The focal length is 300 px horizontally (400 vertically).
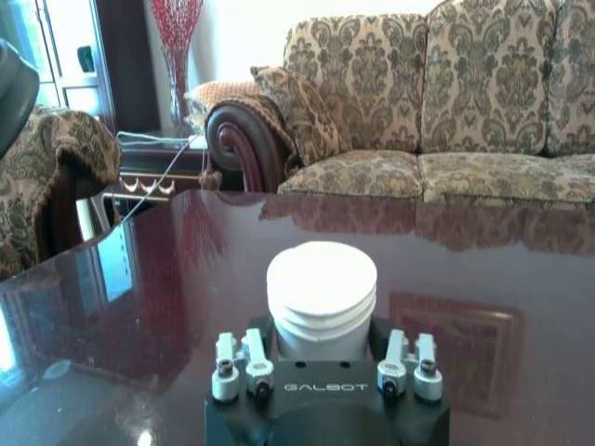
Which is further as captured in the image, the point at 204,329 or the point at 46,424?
the point at 204,329

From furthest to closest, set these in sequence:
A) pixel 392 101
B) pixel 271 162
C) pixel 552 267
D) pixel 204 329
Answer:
1. pixel 392 101
2. pixel 271 162
3. pixel 552 267
4. pixel 204 329

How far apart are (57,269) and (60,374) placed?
0.229 m

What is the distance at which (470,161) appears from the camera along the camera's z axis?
46.71 inches

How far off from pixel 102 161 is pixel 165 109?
148.8 cm

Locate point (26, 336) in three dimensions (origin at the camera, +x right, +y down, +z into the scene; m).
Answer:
(-0.302, 0.091, 0.330)

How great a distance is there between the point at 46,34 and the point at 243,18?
1.275m

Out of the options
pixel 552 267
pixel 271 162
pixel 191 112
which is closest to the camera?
pixel 552 267

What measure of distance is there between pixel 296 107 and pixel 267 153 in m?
0.210

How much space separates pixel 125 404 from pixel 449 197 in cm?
96.4

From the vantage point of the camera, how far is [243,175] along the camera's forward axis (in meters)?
1.233

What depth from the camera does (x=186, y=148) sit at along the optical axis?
1405 millimetres

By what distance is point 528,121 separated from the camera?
1.355m

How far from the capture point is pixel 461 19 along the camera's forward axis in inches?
55.78

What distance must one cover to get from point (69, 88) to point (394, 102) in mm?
2095

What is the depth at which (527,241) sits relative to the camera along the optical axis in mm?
475

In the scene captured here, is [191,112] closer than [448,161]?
No

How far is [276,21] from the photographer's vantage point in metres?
1.917

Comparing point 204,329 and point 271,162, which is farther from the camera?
point 271,162

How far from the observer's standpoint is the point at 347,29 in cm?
155.4

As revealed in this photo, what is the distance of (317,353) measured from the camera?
0.567ft

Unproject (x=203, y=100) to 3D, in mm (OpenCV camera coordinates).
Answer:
(-519, -503, 1601)

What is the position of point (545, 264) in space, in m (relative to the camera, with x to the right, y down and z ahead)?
(0.339, 0.039, 0.415)
